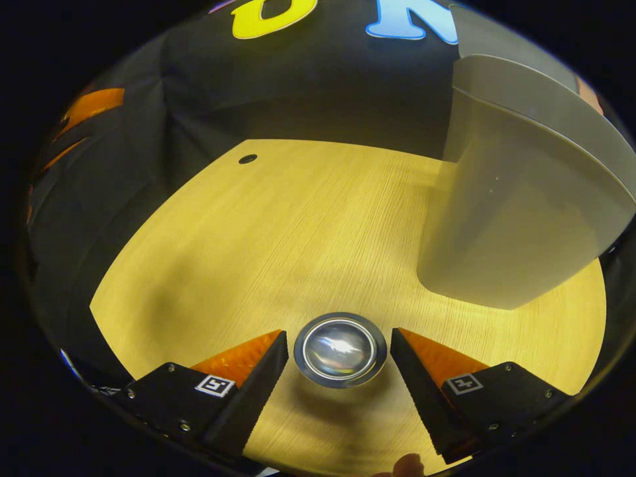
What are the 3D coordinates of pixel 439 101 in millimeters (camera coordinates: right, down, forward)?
(240, -330, 293)

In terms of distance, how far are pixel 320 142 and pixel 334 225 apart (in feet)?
1.156

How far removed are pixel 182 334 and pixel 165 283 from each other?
0.124 meters

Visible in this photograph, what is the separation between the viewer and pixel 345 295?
0.256 m

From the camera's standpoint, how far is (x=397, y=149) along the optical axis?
1.505 ft

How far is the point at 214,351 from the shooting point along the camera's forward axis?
0.224m

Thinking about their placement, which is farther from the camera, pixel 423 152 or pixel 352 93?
pixel 423 152

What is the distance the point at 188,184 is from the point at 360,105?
20.91 inches

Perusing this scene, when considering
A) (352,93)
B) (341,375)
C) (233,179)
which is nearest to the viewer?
(341,375)

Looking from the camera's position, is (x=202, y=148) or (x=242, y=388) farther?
(x=202, y=148)

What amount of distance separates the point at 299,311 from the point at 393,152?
0.459 metres

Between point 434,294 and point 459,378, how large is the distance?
0.637 ft

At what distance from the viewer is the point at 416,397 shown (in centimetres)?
7.8

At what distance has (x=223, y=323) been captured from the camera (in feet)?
0.826

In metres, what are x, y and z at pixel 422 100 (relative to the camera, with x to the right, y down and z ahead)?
(0.207, -0.335, 0.312)

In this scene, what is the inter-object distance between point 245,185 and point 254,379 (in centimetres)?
45.1

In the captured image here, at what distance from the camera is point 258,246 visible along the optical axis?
1.089 ft

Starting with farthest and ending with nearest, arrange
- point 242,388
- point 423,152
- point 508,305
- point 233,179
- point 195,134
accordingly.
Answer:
1. point 195,134
2. point 233,179
3. point 423,152
4. point 508,305
5. point 242,388

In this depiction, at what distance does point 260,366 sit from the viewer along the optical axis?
0.096m

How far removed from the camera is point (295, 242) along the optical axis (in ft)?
1.062

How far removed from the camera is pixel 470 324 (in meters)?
0.194

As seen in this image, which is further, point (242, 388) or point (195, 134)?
point (195, 134)

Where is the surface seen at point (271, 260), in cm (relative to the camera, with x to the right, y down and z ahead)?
(-6.9, 3.6, 31.0)
